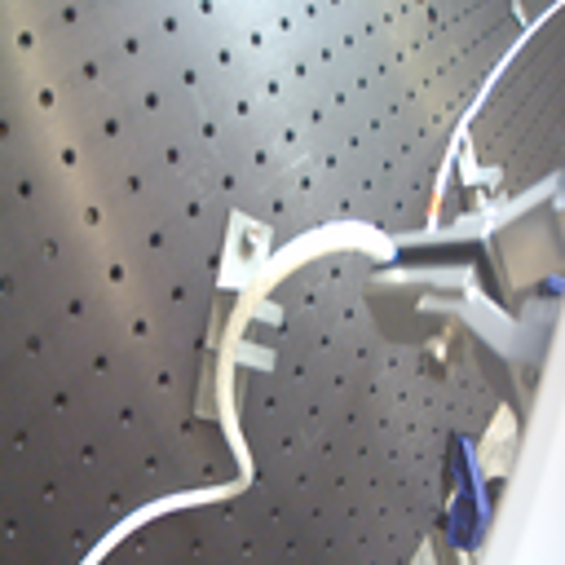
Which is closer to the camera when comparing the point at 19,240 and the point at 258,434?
the point at 19,240

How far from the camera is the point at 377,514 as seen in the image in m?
0.335

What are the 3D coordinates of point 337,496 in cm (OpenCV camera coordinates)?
(3.6, 11.0, 31.0)

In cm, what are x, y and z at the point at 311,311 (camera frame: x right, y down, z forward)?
(1.5, 1.2, 29.1)

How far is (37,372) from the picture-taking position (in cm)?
19.6

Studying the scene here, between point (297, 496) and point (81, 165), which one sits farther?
point (297, 496)

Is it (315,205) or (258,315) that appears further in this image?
(315,205)

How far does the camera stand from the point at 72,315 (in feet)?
0.682

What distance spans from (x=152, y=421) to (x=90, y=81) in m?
0.134

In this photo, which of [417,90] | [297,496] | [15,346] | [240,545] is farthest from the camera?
[417,90]

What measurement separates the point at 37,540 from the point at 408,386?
0.270 metres

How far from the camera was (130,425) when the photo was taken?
8.82 inches

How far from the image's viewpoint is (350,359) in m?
0.313

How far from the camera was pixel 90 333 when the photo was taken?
0.212 metres

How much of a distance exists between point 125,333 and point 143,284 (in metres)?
0.021

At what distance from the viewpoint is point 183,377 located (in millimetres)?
242

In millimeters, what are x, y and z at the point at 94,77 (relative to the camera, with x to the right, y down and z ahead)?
(-96, -79, 210)

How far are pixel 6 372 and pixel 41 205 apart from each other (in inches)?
2.41

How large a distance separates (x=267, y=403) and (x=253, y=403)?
0.048ft

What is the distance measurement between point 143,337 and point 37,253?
6.3cm

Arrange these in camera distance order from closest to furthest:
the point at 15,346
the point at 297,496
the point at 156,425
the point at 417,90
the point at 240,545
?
the point at 15,346, the point at 156,425, the point at 240,545, the point at 297,496, the point at 417,90

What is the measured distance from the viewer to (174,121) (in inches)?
9.23

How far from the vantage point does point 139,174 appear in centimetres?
22.4
